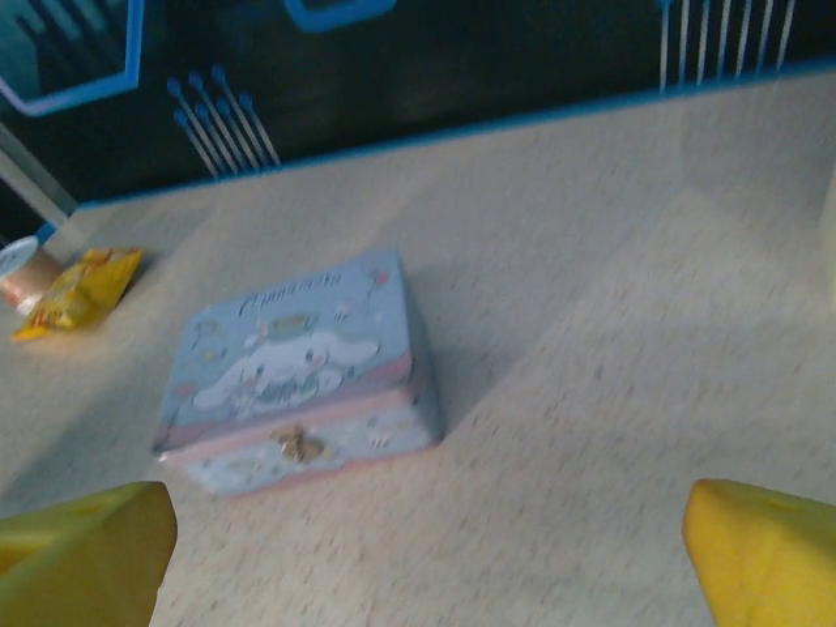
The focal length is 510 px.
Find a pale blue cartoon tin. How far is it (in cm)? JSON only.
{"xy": [301, 379], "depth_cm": 31.2}
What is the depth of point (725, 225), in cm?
39.2
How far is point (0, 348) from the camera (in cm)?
60.0
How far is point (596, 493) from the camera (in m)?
0.289
